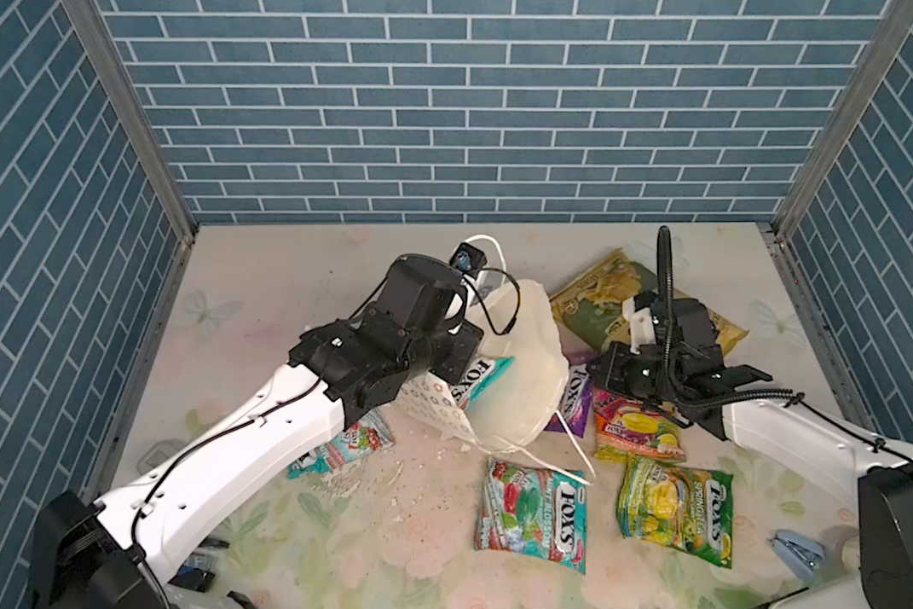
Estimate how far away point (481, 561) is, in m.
0.84
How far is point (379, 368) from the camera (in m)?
0.54
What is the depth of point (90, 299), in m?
0.96
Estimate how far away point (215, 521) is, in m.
0.46
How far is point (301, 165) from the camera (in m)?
1.17
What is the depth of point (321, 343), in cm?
54.4
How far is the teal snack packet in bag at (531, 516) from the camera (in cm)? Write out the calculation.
Real size ≈ 15.4 cm
Opposite edges: (475, 510), (587, 523)
Size in the image = √((587 - 475)² + (523 - 510)²) = 113 px
Focal length ≈ 630 px
Depth = focal length · real size / size in the image = 630 · 15.4 / 113 = 85.9 cm
